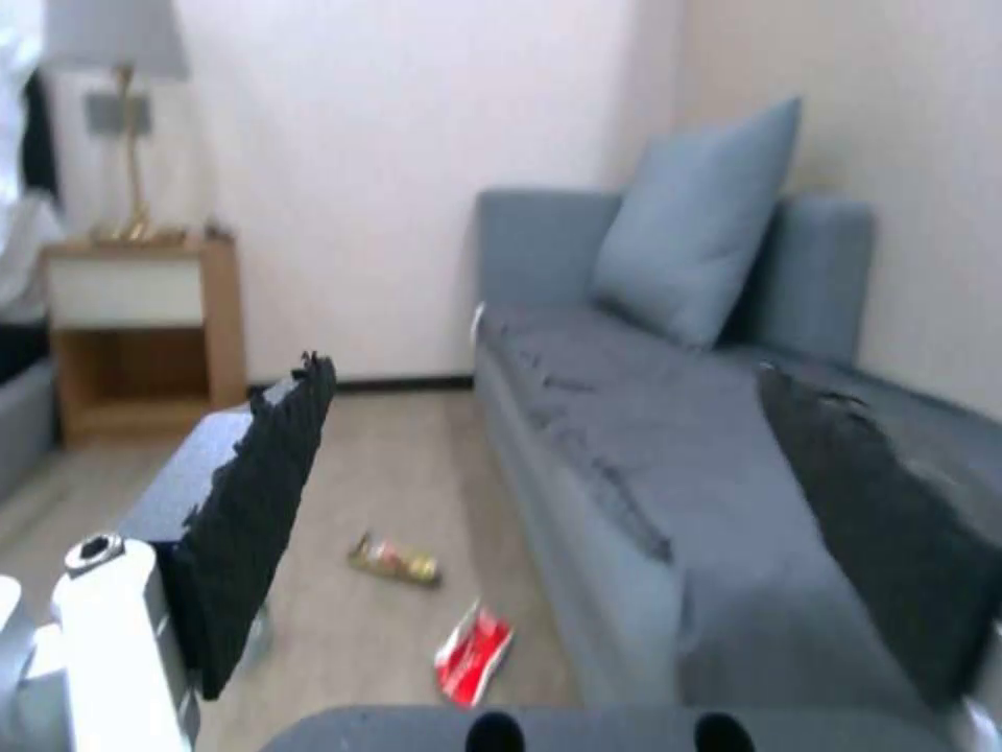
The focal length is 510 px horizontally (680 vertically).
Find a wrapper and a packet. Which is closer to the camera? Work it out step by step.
Wrapper: pixel (395, 561), depth ≈ 105.2 cm
Packet: pixel (472, 655), depth ≈ 83.7 cm
Depths: 83.7 < 105.2
Closer to the camera: packet
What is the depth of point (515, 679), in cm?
82.7
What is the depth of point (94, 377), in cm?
149.9
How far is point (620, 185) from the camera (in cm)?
194.1
